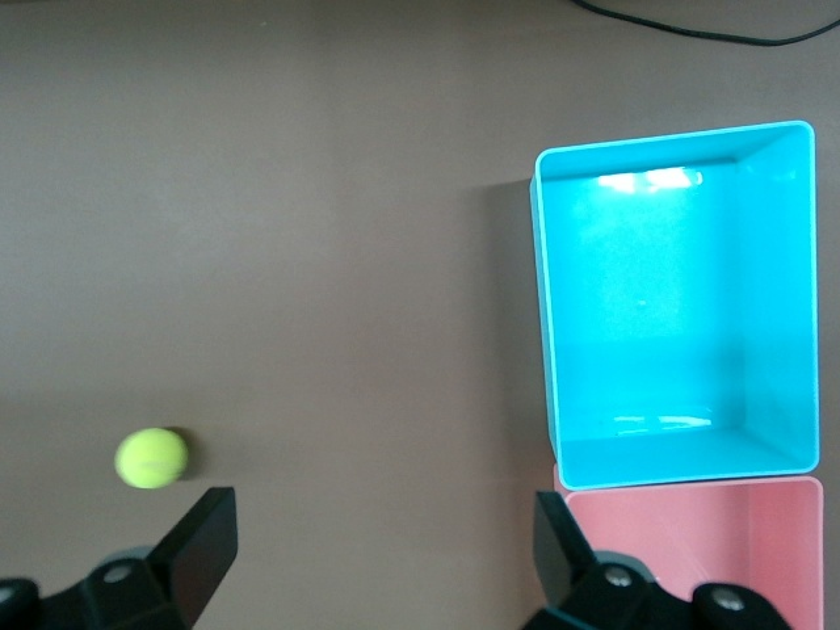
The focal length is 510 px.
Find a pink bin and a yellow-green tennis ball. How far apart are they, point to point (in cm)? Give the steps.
Pink bin: pixel (751, 532), depth ≈ 56.5 cm
Yellow-green tennis ball: pixel (150, 460), depth ≈ 54.9 cm
Gap in the image plane ≈ 67.1 cm
Depth gap = 56.5 − 54.9 = 1.6 cm
Distance = √(gap in the image plane² + depth gap²) = √(67.1² + 1.6²) = 67.1 cm
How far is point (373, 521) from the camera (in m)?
0.597
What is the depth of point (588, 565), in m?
0.112
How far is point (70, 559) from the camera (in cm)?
62.5
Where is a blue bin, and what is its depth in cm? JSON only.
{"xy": [675, 248], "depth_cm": 54.0}
